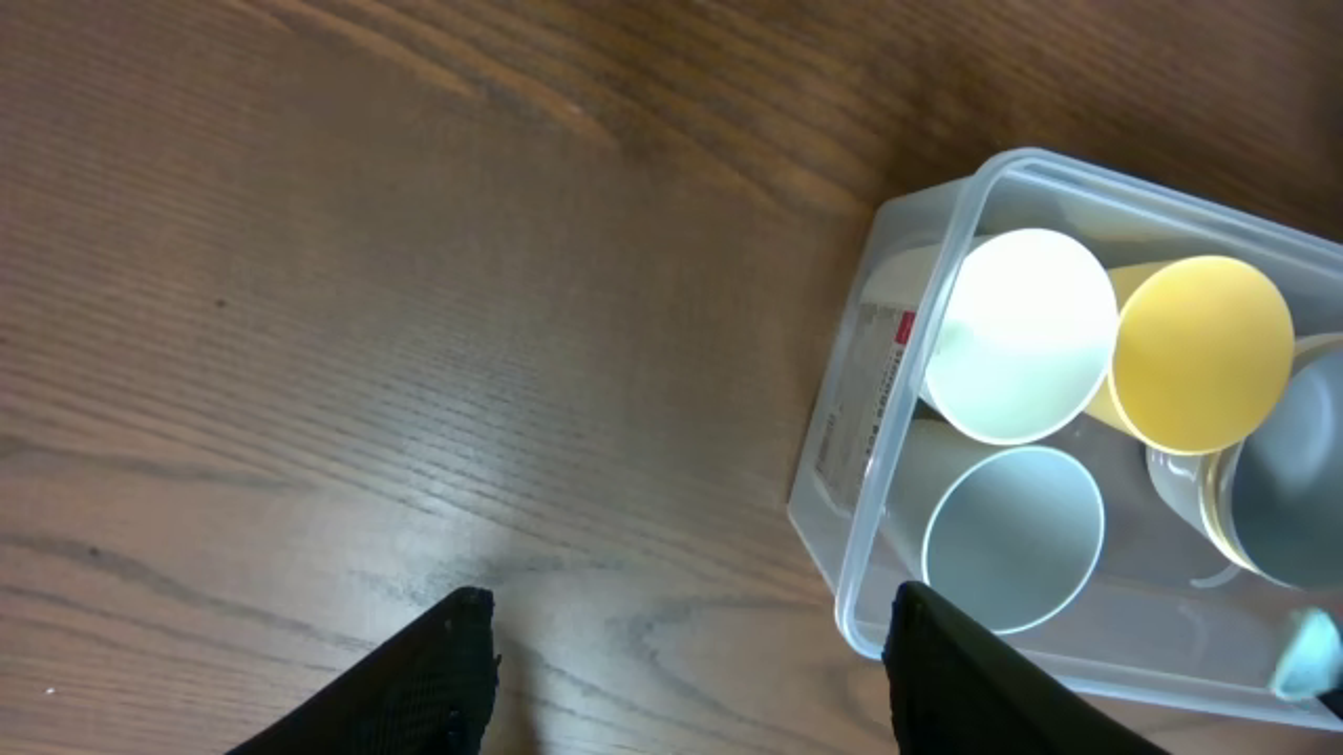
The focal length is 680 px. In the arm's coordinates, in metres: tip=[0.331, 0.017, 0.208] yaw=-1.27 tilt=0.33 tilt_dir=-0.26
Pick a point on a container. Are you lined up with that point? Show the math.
Container: pixel (882, 422)
Spot straight below the gripper: (587, 368)
Offset right in the picture ~ 0.095 m
Offset up in the picture ~ -0.005 m
Picture right, in the arm's axes = (cos(yaw), sin(yaw)) = (cos(-1.27), sin(-1.27)) = (0.296, -0.955)
Picture up, in the arm's axes = (-sin(yaw), cos(yaw)) = (0.955, 0.296)
Move = offset right * picture right + offset up * picture up = 0.095 * (0.296, -0.955) + (-0.005) * (0.955, 0.296) = (0.023, -0.092) m
Goal = tip + move = (0.331, 0.017) + (0.023, -0.092) = (0.354, -0.075) m
Length of the move = sqrt(0.023**2 + (-0.092)**2) = 0.095 m
Lined up (within 0.02 m)? 0.095 >= 0.02, so no
